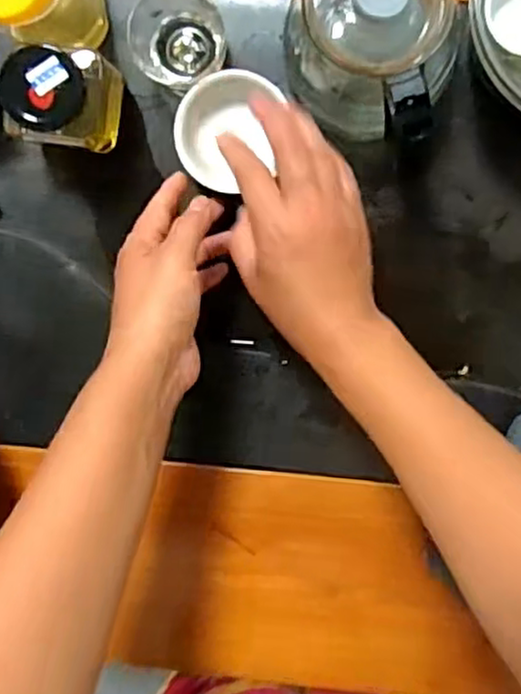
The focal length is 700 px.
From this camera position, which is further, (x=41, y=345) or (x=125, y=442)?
(x=41, y=345)

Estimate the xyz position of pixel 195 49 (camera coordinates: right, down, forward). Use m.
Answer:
(-0.050, -0.229, 0.517)

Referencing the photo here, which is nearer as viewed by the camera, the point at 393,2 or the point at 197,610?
the point at 393,2

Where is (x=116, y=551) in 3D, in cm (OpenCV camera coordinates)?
(-7.6, 10.6, 38.2)

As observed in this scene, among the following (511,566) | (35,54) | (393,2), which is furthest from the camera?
(35,54)

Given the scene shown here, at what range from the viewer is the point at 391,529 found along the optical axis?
0.548 m

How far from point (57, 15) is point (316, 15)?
20.5 centimetres

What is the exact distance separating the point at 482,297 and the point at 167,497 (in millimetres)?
288

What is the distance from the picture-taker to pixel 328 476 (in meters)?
0.553

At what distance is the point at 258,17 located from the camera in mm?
519

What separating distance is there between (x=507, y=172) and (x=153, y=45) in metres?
0.283

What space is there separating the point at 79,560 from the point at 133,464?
5.4cm

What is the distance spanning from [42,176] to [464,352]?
1.183 ft

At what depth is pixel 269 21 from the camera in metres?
0.519

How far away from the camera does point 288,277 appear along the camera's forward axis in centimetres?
41.2

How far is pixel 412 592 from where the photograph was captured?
0.550 m

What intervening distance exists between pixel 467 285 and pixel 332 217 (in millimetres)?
167

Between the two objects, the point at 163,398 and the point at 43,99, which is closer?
the point at 163,398

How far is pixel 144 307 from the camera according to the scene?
1.318ft

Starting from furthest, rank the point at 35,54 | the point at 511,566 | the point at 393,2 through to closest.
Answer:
the point at 35,54 → the point at 393,2 → the point at 511,566

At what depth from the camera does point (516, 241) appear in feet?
1.714

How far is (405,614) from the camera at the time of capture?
55.6 centimetres

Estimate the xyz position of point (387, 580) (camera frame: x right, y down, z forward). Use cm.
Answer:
(9.8, 17.7, 55.3)
